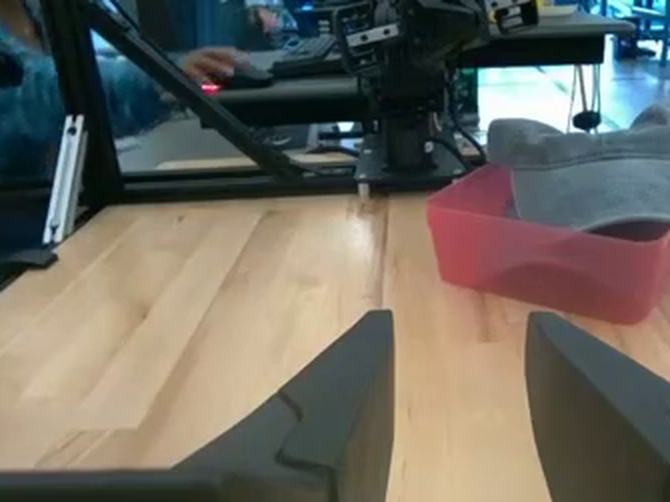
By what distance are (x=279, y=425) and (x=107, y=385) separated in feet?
1.345

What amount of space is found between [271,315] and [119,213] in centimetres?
32.6

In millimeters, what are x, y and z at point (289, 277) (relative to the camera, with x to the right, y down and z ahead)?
(-38, 22, 570)

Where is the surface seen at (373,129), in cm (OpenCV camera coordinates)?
(5.4, -16.7, 88.1)

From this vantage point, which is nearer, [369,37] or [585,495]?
[585,495]

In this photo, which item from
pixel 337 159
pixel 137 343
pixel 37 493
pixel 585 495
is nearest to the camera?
pixel 37 493

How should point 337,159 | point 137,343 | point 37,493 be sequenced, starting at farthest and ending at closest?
point 337,159 → point 137,343 → point 37,493

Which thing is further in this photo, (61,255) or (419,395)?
(61,255)

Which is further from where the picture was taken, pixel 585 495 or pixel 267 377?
pixel 267 377

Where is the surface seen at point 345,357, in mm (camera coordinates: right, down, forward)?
(2, 14, 86)

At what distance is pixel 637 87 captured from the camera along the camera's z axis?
156.85 inches

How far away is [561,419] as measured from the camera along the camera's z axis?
0.087 meters

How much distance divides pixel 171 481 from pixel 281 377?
401 millimetres

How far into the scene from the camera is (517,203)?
50.7cm

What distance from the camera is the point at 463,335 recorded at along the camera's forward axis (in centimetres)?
45.6

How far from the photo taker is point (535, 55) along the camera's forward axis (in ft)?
3.333

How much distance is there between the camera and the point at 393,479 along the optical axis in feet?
1.103

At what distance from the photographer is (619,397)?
73mm

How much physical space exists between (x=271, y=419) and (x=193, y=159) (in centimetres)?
86.3

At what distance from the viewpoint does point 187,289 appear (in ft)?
1.864

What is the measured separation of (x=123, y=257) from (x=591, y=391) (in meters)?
0.609

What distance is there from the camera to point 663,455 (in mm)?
61
